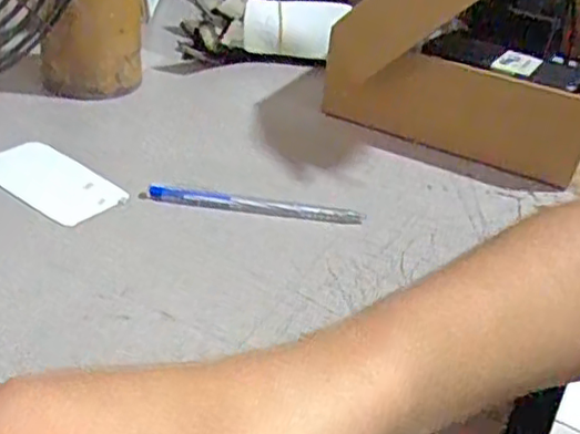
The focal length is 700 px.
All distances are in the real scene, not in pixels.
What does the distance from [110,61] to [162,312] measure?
270mm

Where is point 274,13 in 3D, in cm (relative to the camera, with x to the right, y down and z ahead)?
(-1.5, -19.2, 65.9)

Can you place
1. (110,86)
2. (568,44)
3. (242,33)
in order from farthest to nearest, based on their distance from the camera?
(568,44)
(242,33)
(110,86)

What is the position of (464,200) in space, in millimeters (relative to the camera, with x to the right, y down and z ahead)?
(124, -11, 500)

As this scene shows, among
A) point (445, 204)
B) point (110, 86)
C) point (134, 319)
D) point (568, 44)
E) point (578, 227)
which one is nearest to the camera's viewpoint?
point (578, 227)

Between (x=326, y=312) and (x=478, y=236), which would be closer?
(x=326, y=312)

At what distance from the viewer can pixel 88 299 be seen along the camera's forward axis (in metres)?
0.367

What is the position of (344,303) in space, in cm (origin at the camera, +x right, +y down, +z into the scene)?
(3.0, 4.9, 39.2)

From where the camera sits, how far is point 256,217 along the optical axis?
1.462ft

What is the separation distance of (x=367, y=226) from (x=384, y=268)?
0.130ft

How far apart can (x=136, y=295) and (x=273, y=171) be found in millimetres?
167

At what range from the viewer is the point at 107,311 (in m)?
0.361

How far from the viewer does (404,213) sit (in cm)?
47.3

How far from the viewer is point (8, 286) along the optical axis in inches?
14.47

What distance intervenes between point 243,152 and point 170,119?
0.075m

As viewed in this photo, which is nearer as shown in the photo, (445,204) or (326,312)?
(326,312)

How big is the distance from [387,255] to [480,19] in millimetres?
348

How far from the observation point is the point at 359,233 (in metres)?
0.446

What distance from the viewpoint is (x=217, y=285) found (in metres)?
0.387

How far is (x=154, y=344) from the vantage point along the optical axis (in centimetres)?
34.5

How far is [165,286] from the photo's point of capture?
378mm

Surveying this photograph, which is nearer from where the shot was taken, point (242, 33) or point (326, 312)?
point (326, 312)

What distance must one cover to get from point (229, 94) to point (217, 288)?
0.827 ft
